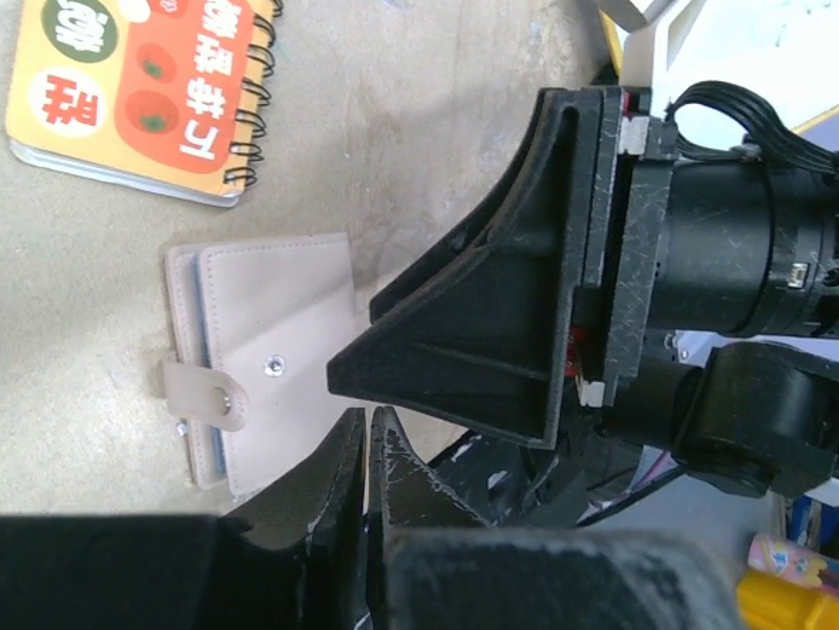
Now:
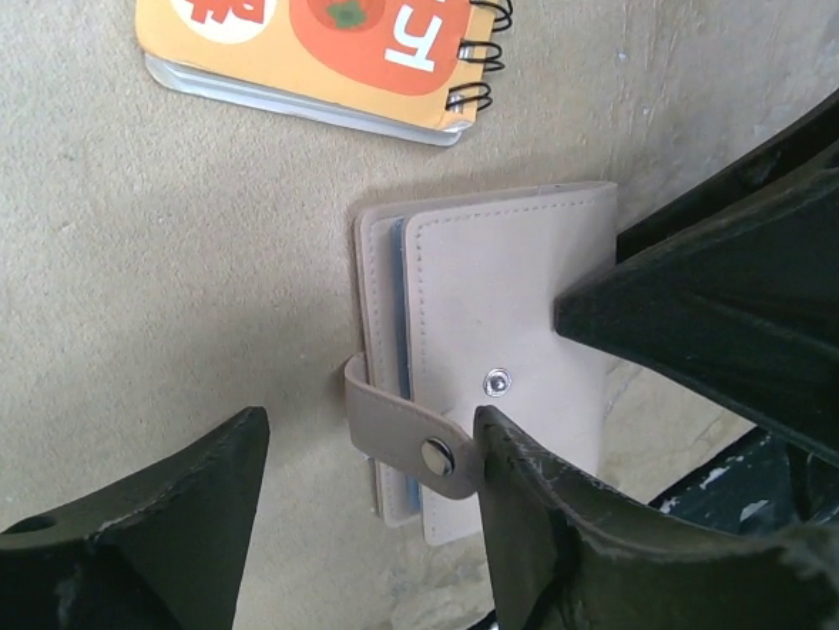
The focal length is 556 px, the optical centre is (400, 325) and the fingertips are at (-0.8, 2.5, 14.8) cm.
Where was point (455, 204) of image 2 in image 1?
[236, 244]
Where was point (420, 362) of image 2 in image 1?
[216, 350]
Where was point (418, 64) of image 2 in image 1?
[202, 155]
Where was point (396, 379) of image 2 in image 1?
[201, 367]
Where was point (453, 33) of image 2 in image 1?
[225, 137]
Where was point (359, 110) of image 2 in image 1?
[164, 181]
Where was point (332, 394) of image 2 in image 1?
[153, 383]
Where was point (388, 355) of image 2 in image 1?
[193, 350]
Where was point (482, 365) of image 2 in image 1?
[262, 352]
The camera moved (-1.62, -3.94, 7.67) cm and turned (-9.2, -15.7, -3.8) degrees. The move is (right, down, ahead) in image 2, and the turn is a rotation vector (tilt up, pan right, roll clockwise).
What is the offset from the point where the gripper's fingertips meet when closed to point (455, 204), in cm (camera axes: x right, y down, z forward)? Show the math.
In image 1: (236, 244)
Lens distortion: small
Corrected for the turn = (236, 244) rotated by (9.2, 15.7, 3.8) degrees = (399, 149)
Parallax in x = 399 - 455 = -56 px
Pixels from centre = 399 - 400 = -1 px
Depth = (focal length * move right - pixels from centre * move ahead) / parallax = (556 * (-1.62) - (-1) * 7.67) / (-56) = (-900.72 - (-7.67)) / (-56) = -893.05 / (-56) = 15.9 cm
Right of the camera = (x - centre x) * depth / focal length = (455 - 400) * 15.9 / 556 = 1.6 cm
Down from the camera = (y - centre y) * depth / focal length = (204 - 325) * 15.9 / 556 = -3.5 cm
Offset = (right, down, depth) - fingertips = (1.6, -3.5, 15.9) - (-0.8, 2.5, 14.8) = (2.4, -6.0, 1.1) cm
Would the fingertips close on that exact spot? no
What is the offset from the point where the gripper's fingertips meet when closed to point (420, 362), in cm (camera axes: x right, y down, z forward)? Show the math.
In image 1: (216, 350)
Lens distortion: small
Corrected for the turn = (216, 350) rotated by (9.2, 15.7, 3.8) degrees = (376, 254)
Parallax in y = 254 - 362 = -108 px
Pixels from centre = 254 - 325 = -71 px
Depth = (focal length * move down - pixels from centre * move ahead) / parallax = (556 * (-3.94) - (-71) * 7.67) / (-108) = (-2190.64 - (-544.57)) / (-108) = -1646.07 / (-108) = 15.2 cm
Right of the camera = (x - centre x) * depth / focal length = (420 - 400) * 15.2 / 556 = 0.5 cm
Down from the camera = (y - centre y) * depth / focal length = (362 - 325) * 15.2 / 556 = 1.0 cm
Offset = (right, down, depth) - fingertips = (0.5, 1.0, 15.2) - (-0.8, 2.5, 14.8) = (1.3, -1.5, 0.4) cm
Would the fingertips close on that exact spot? maybe
